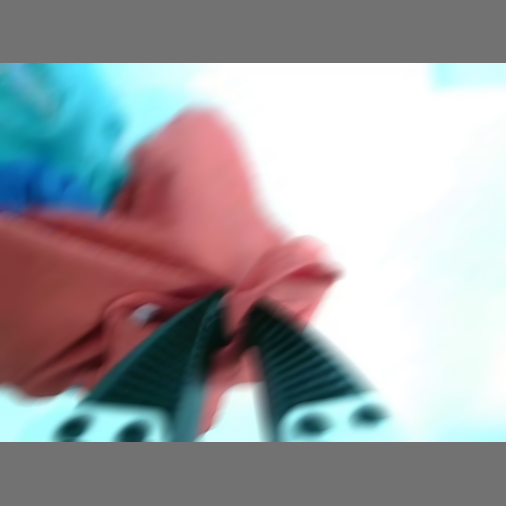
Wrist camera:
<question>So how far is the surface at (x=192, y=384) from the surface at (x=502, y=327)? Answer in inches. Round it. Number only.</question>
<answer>10</answer>
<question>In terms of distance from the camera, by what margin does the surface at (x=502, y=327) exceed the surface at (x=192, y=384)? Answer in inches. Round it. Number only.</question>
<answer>6</answer>
